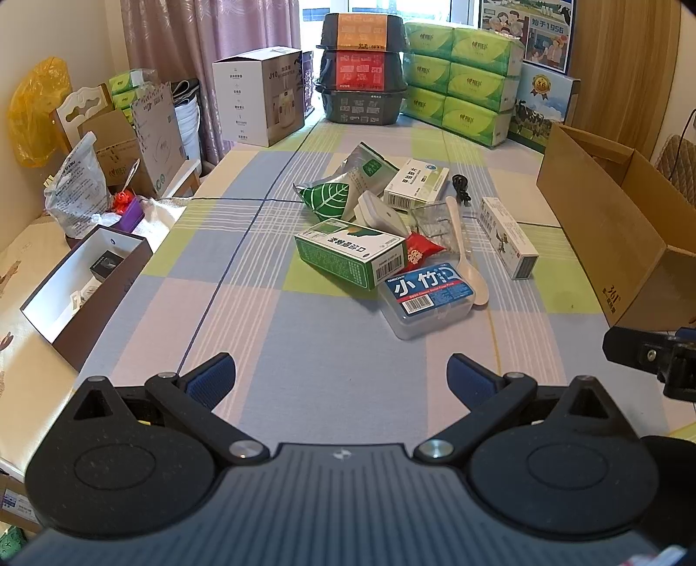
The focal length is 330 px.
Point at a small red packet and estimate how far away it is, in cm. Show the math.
Location: (420, 250)
Endpoints: (408, 236), (424, 261)
Size in pixels = sqrt((424 - 408)^2 + (261 - 236)^2) = 30 px
Physical size: about 3.3 cm
Depth = focal length * physical size / size in pixels = 330 * 3.3 / 30 = 36.3 cm
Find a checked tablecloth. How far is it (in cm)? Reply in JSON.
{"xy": [305, 340], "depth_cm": 29.7}
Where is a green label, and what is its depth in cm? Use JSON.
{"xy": [370, 168], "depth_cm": 45.3}
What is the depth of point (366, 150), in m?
0.499
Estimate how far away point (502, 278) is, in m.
0.353
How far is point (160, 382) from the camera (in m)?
0.085
